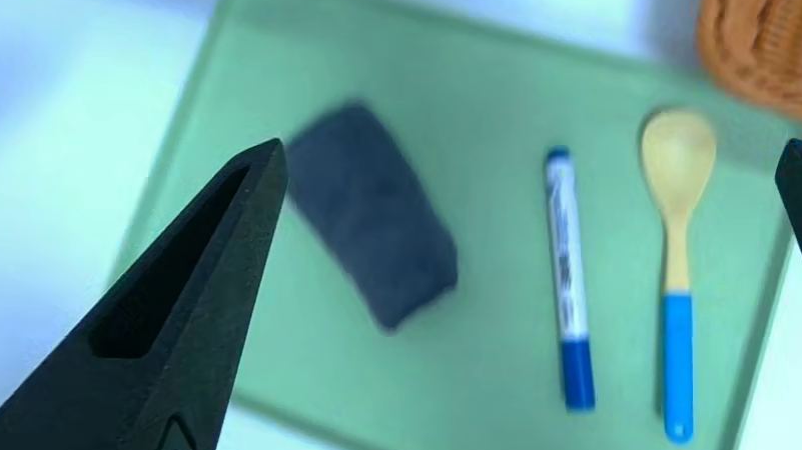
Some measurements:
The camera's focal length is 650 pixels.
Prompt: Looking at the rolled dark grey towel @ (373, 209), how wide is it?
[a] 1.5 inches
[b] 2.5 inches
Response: [b]

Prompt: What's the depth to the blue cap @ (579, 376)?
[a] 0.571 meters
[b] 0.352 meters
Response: [b]

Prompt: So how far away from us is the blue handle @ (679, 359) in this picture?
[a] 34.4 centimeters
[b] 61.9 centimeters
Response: [a]

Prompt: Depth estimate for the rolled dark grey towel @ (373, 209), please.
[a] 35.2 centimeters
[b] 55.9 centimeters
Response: [a]

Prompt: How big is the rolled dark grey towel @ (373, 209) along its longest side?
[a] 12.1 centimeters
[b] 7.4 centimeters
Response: [a]

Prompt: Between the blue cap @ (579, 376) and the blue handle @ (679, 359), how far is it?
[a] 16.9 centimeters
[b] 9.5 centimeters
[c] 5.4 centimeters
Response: [c]

